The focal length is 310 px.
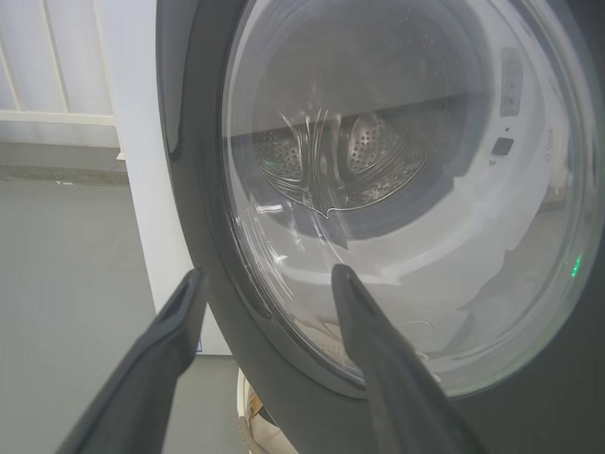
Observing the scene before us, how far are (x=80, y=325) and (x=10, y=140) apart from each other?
0.96 metres

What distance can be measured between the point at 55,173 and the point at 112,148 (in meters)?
0.22

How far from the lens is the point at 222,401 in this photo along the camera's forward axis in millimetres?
548

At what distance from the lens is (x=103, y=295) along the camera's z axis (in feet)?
2.30

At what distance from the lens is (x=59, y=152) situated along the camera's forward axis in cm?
109.5

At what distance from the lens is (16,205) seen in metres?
0.95

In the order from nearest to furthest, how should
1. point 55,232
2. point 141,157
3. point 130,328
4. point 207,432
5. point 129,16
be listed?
point 129,16 → point 141,157 → point 207,432 → point 130,328 → point 55,232

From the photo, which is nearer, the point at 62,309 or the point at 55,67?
the point at 62,309

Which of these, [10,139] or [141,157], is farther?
[10,139]

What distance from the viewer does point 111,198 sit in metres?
1.06

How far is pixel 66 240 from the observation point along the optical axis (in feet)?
2.76

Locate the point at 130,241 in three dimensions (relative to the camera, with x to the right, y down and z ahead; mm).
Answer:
(-499, 43, 871)

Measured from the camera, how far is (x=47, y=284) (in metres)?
0.70

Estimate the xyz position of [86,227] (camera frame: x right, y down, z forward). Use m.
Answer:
(-0.657, 0.004, 0.898)

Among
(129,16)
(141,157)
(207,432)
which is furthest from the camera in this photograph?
(207,432)

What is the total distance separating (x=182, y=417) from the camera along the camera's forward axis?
512 mm

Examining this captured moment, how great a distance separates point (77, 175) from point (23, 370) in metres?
0.73

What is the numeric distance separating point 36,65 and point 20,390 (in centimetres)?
98.5

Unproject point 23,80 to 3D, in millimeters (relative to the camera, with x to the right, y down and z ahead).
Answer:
(-928, -489, 930)

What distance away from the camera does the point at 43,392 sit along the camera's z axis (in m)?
0.50

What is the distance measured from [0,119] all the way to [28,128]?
0.283ft

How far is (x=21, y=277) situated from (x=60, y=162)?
520 millimetres

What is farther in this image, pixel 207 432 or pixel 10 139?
pixel 10 139
